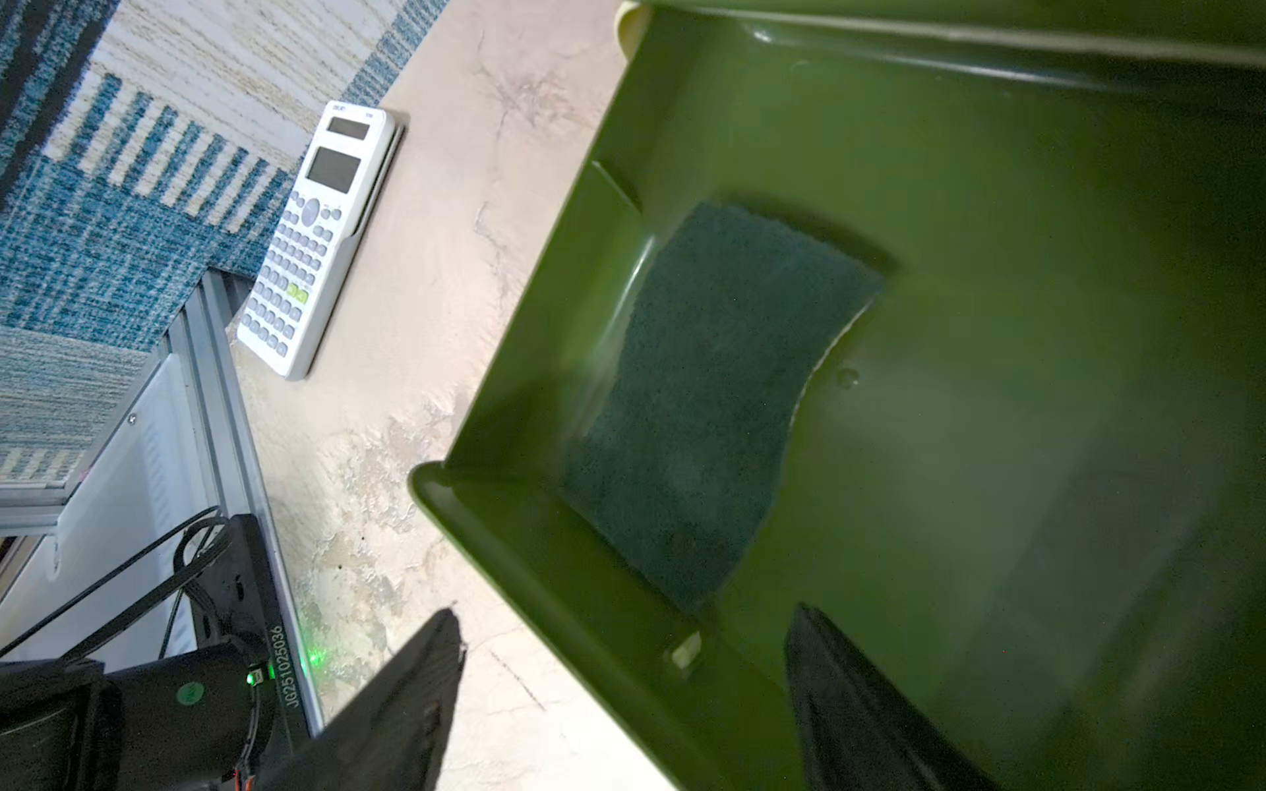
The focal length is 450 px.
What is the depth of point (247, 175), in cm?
35.5
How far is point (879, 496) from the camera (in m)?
0.140
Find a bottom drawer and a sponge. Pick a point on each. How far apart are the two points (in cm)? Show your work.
Bottom drawer: pixel (548, 302), depth ≈ 16.7 cm
Sponge: pixel (713, 404), depth ≈ 15.7 cm
Difference across the image ≈ 7.0 cm
Depth difference = 16.7 − 15.7 = 1.0 cm
Distance = √(difference across the image² + depth difference²) = √(7.0² + 1.0²) = 7.1 cm
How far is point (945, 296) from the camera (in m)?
0.136
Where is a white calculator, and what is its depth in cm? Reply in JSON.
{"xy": [318, 239], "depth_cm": 28.7}
